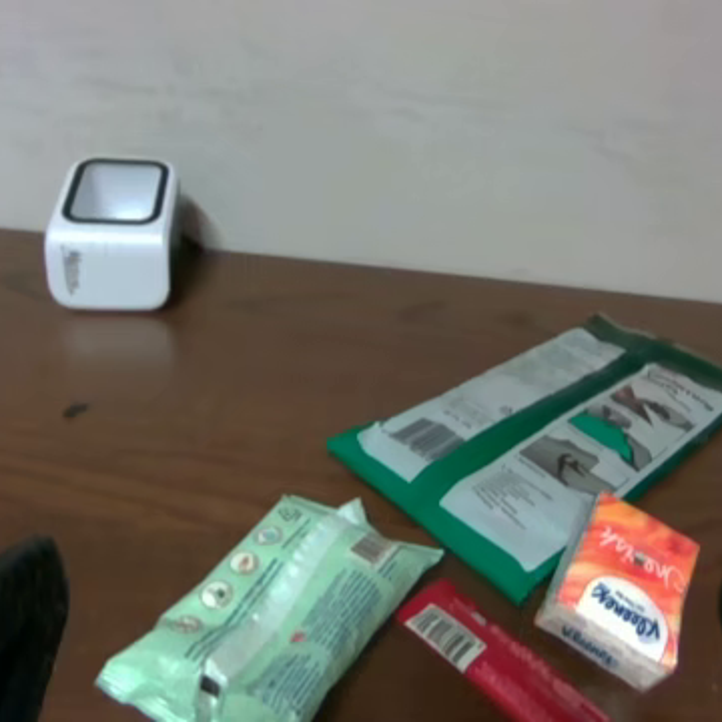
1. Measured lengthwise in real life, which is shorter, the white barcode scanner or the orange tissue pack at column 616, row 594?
The orange tissue pack.
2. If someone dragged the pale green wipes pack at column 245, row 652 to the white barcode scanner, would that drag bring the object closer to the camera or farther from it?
Farther.
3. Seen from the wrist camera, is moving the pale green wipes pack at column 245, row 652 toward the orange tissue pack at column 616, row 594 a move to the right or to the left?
Right.
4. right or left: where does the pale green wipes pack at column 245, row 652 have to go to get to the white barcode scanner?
Left.
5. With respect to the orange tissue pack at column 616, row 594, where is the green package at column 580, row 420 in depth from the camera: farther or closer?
Farther.
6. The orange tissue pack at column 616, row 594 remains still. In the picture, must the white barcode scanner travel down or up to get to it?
Down.
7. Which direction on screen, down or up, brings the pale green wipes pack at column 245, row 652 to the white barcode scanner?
Up.
